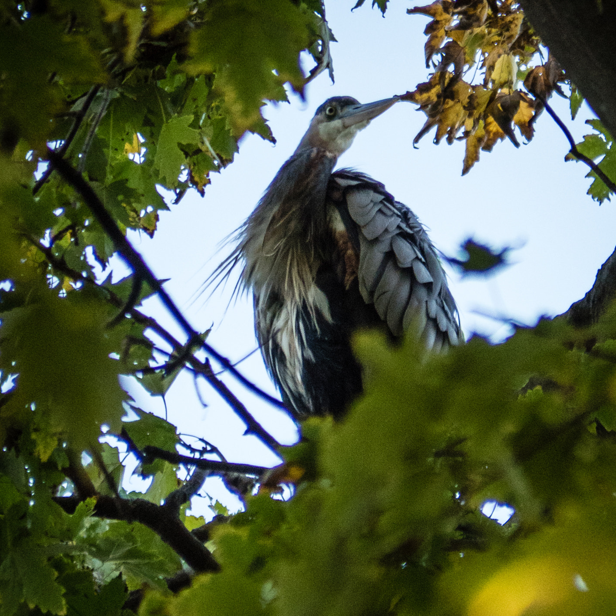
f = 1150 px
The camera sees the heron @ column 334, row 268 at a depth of 8 feet.
